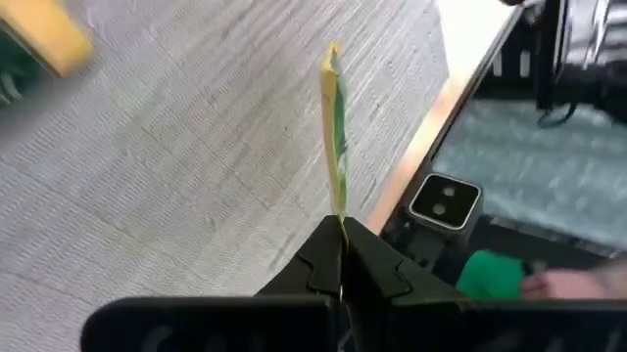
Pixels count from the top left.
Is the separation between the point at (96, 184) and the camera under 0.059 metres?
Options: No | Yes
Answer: No
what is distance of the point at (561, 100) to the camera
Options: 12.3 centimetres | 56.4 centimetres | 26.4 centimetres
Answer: 56.4 centimetres
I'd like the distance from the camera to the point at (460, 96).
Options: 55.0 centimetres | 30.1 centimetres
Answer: 30.1 centimetres
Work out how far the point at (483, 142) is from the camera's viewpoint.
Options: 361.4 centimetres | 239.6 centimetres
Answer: 239.6 centimetres
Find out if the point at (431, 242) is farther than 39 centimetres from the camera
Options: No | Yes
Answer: No
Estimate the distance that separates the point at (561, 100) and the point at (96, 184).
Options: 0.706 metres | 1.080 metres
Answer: 0.706 metres
